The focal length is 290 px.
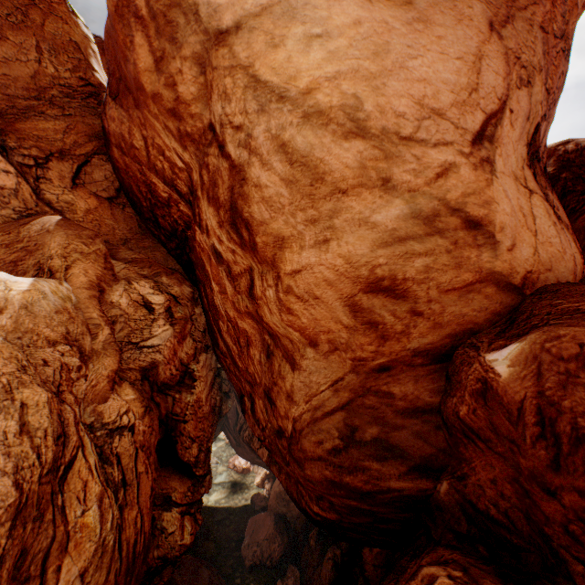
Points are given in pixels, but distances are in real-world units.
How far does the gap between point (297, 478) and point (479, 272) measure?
9.73m

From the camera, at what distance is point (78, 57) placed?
610 inches

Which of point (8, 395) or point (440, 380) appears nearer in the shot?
point (8, 395)

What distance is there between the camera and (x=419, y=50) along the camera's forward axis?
7254 millimetres

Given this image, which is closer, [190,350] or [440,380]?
[440,380]

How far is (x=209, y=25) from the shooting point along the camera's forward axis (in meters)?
7.70

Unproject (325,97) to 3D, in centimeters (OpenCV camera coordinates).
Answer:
(78, -456, 684)

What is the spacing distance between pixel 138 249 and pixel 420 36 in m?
15.2

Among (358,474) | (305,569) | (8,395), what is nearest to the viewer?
(8,395)

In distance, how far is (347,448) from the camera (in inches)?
366

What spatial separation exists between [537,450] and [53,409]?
429 inches

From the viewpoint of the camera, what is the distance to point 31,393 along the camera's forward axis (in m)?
6.47

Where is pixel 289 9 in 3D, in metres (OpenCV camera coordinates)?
(-0.08, -6.82, 7.05)

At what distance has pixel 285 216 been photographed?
783 cm

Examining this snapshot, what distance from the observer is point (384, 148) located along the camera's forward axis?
708cm

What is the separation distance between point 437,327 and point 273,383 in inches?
212

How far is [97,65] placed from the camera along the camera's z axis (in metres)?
16.6

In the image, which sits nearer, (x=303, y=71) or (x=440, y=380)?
(x=303, y=71)

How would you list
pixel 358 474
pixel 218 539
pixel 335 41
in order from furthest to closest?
pixel 218 539
pixel 358 474
pixel 335 41

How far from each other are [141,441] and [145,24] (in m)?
13.0

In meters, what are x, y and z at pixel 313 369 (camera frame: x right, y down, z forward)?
(0.67, 2.42, 9.17)

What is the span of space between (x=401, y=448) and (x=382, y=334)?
12.2ft

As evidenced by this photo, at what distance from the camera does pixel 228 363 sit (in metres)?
13.5
